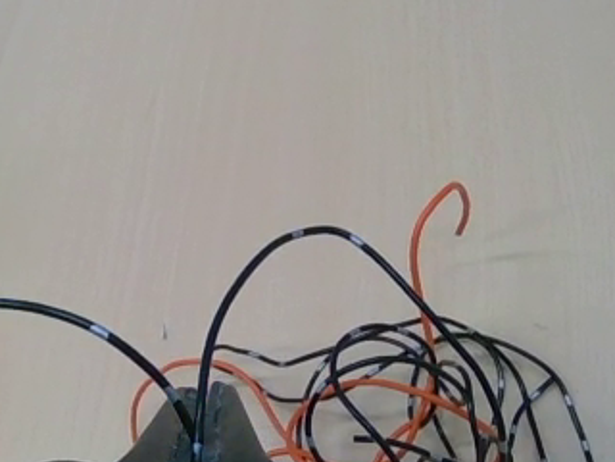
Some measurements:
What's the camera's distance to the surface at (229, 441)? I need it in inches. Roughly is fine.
4 in
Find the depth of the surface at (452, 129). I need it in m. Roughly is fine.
0.27 m
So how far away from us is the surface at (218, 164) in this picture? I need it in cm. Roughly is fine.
30 cm
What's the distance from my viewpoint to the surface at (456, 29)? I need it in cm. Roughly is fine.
29 cm
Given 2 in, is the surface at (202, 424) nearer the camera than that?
no
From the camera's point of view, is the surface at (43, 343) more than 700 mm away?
no
